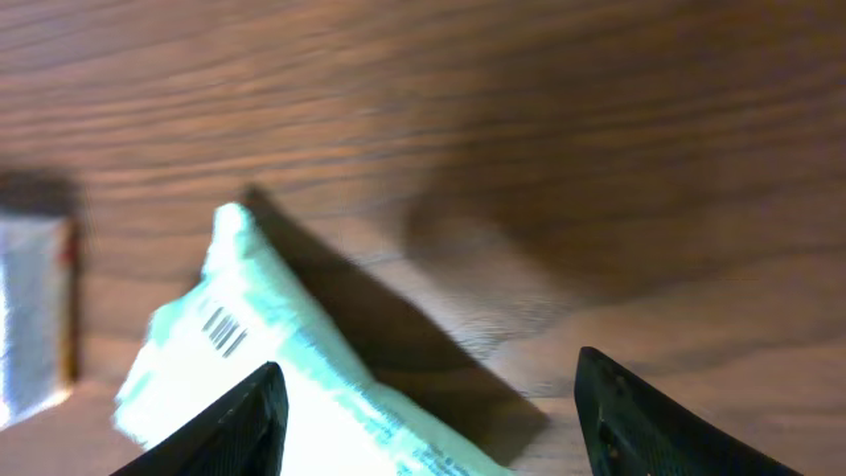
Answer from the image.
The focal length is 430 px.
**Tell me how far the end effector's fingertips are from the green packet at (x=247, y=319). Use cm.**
Around 5.9 cm, I'd say.

